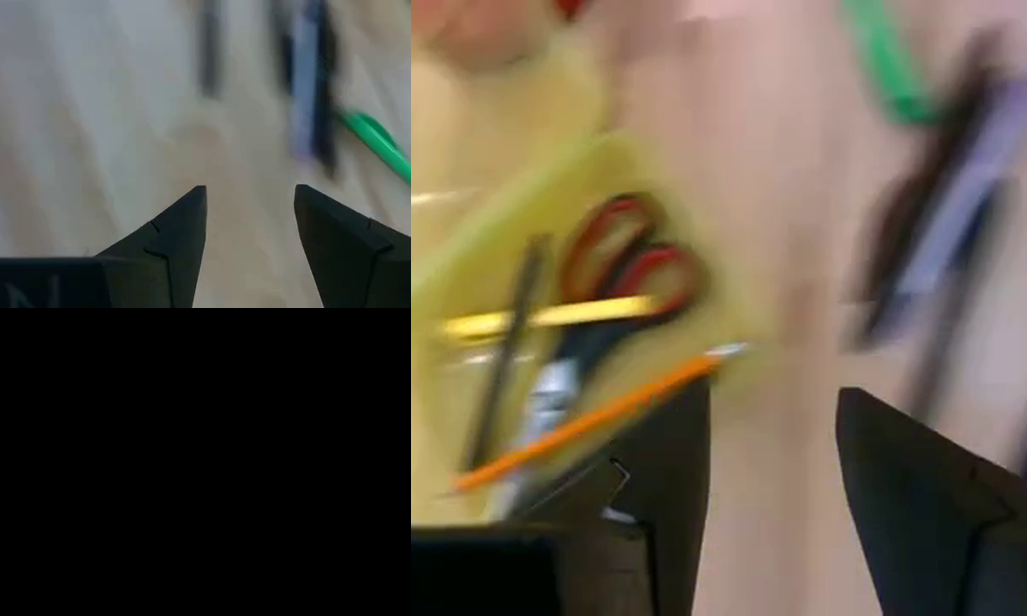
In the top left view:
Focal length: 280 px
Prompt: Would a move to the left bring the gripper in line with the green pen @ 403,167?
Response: no

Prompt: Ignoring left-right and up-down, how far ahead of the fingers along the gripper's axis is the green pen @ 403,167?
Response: 10.2 centimetres

